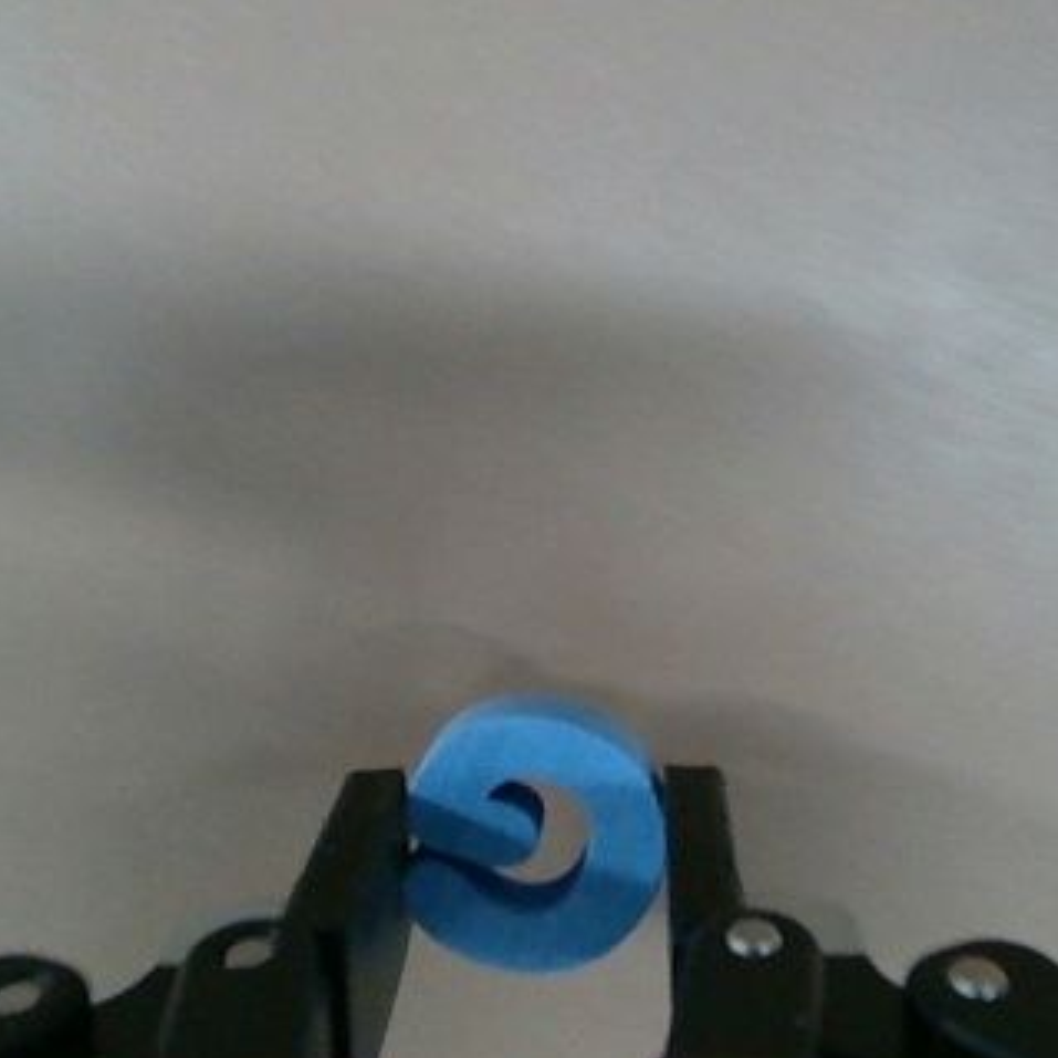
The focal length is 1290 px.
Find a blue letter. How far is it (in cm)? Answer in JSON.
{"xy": [532, 837], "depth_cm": 14.9}
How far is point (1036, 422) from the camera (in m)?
0.184
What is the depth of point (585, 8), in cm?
18.7
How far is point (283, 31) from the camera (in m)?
0.190
